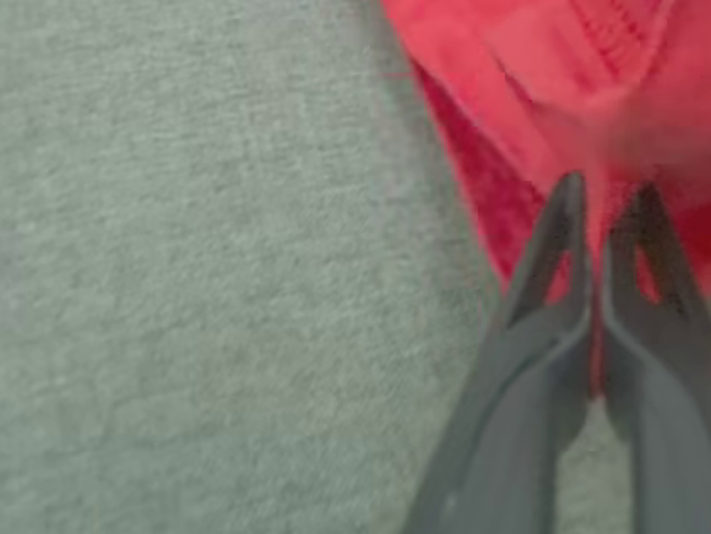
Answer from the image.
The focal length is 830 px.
<question>Which is farther out, the surface at [21, 51] or the surface at [63, 271]?
A. the surface at [63, 271] B. the surface at [21, 51]</question>
<answer>B. the surface at [21, 51]</answer>
<question>What's the distance to the surface at [46, 347] from the camera position?
A. 14.8cm B. 23.6cm C. 9.3cm</question>
<answer>A. 14.8cm</answer>
<question>Need depth of the surface at [325, 330] from the camera.
A. 20.7cm B. 10.1cm C. 14.5cm D. 7.1cm</question>
<answer>C. 14.5cm</answer>
<question>Could you estimate how far the surface at [434, 59] is from the camera?
A. 15.2cm B. 31.1cm</question>
<answer>A. 15.2cm</answer>
<question>Give me the range from the camera to the surface at [206, 225].
A. 15.8cm B. 28.7cm</question>
<answer>A. 15.8cm</answer>
<question>What is the Euclidean distance between the surface at [21, 51] and the surface at [325, 330]?
A. 9.2cm B. 16.6cm</question>
<answer>A. 9.2cm</answer>
